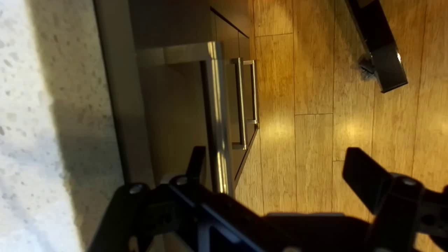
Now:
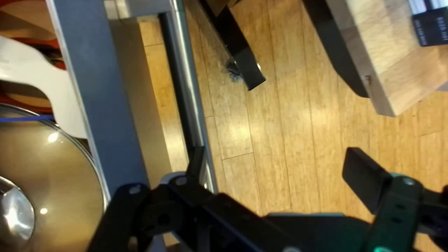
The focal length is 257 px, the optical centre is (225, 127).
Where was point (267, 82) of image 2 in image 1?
[407, 84]
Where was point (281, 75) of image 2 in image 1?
[428, 78]
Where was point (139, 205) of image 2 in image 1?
on the gripper
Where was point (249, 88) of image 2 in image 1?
[383, 89]
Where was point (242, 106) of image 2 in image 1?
[368, 108]
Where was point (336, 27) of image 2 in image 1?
out of view
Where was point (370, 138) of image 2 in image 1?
out of view
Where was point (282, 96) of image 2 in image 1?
[424, 104]
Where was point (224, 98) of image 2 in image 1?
[348, 96]
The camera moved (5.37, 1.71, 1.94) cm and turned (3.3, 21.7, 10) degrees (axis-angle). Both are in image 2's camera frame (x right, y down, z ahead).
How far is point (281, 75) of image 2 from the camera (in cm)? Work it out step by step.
In image 1: (428, 78)
Lens distortion: small
Without the rotation = (428, 78) rotated by (-3.3, -21.7, -10) degrees = (293, 80)
Shift in x = 293 − 281 = 12 px
Pixels from centre = 293 − 225 = 68 px
Depth = (focal length × move right − pixels from centre × move ahead) ÷ shift = (257 × 5.37 − 68 × 1.94) ÷ 12 = (1380.09 − 131.92) ÷ 12 = 1248.17 ÷ 12 = 104.0 cm
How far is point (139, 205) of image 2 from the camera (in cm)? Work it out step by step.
In image 1: it moves with the camera, so can't triangulate
Estimated depth ≈ 9.7 cm
